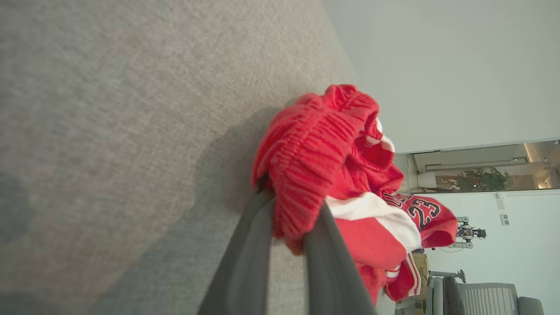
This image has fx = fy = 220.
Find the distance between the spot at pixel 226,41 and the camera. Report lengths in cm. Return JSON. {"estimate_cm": 11}
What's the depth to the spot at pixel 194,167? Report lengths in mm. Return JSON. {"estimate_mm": 90}
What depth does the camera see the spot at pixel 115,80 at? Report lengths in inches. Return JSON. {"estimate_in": 3}
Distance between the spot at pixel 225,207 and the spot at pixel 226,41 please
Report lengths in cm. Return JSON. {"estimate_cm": 8}
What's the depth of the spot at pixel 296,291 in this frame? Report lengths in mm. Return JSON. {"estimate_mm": 143}
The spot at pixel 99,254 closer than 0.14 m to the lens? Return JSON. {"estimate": true}
